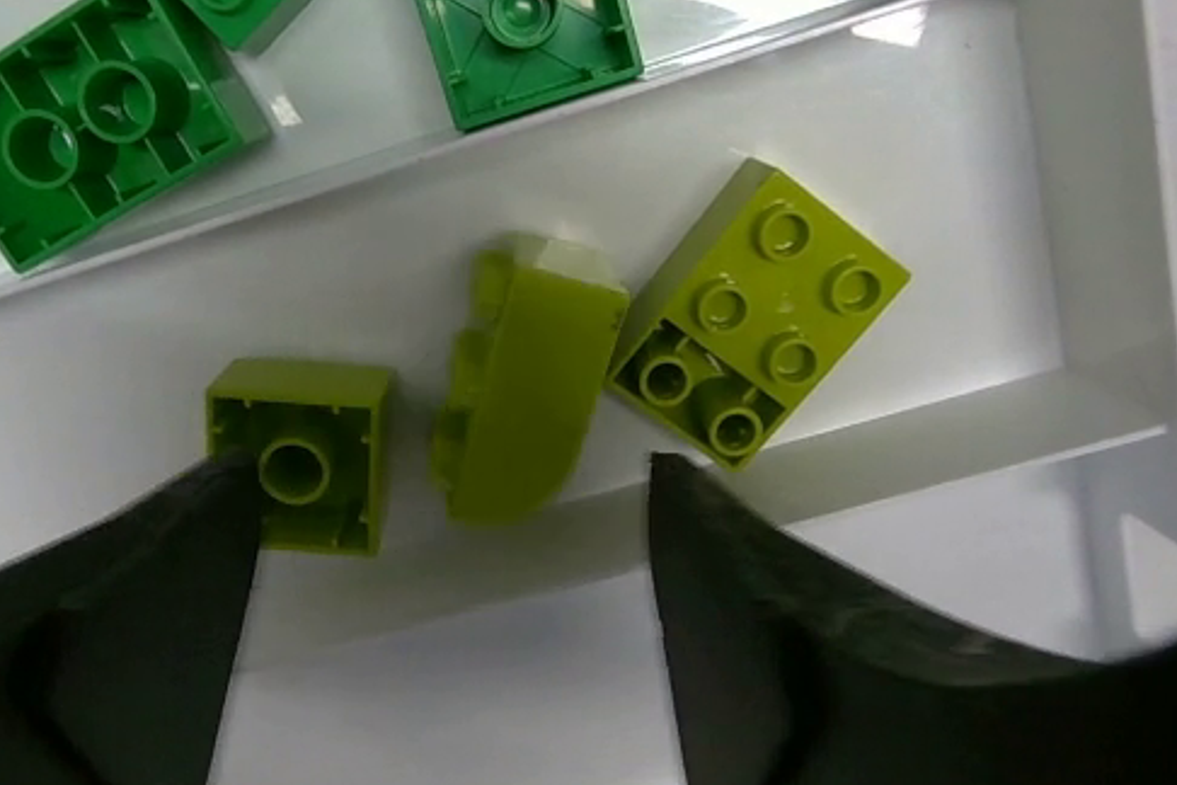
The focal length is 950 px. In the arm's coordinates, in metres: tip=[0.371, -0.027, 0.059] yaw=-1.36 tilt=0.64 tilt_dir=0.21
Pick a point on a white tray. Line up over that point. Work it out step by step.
White tray: pixel (1158, 139)
Going straight down, the gripper lands at: (455, 443)
Error right in the picture: about 0.107 m
Error up in the picture: about 0.052 m
Picture right, in the arm's axes = (cos(yaw), sin(yaw)) = (cos(-1.36), sin(-1.36)) = (0.209, -0.978)
Picture up, in the arm's axes = (-sin(yaw), cos(yaw)) = (0.978, 0.209)
Move = error right * picture right + error up * picture up = 0.107 * (0.209, -0.978) + 0.052 * (0.978, 0.209) = (0.073, -0.094) m
New position = tip + move = (0.371, -0.027) + (0.073, -0.094) = (0.444, -0.121) m
Distance to move = sqrt(0.073^2 + (-0.094)^2) = 0.119 m
Lined up before the move (within 0.02 m)? 0.119 >= 0.02, so no
